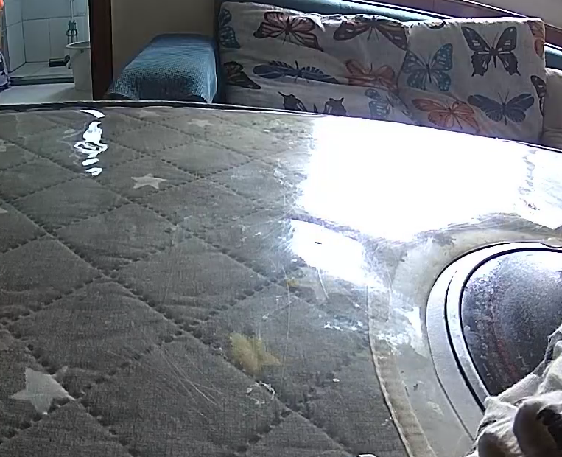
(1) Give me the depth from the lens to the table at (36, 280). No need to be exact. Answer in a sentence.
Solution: The depth is 22 cm.
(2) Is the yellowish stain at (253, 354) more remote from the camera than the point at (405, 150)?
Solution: no
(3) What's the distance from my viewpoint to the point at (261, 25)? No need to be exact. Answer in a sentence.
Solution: Its depth is about 162 cm.
